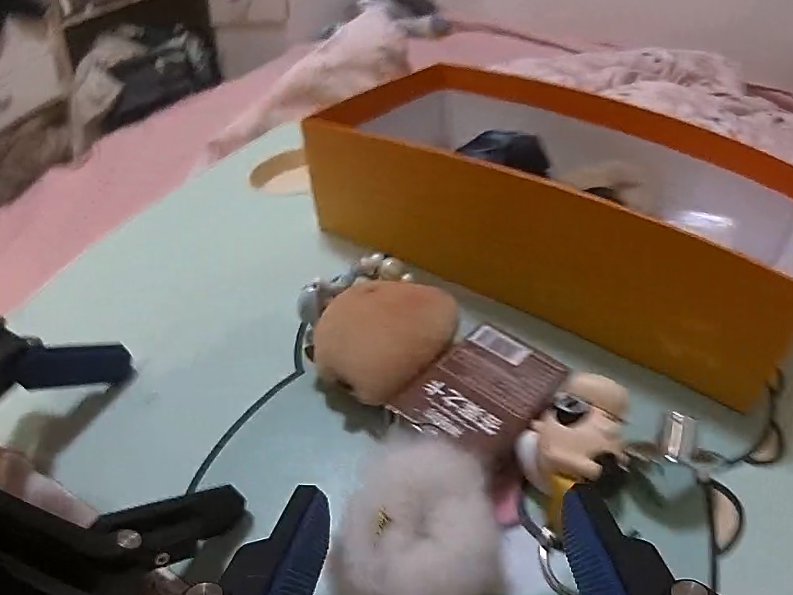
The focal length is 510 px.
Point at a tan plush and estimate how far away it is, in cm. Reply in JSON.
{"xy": [384, 332], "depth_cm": 17.3}
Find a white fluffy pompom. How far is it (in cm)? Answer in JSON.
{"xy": [421, 558], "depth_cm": 12.5}
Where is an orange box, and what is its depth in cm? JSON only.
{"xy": [560, 225], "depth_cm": 17.8}
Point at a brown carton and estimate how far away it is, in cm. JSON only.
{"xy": [486, 394], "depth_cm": 16.9}
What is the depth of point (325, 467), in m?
0.173
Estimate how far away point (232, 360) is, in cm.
20.7
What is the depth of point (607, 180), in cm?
24.7
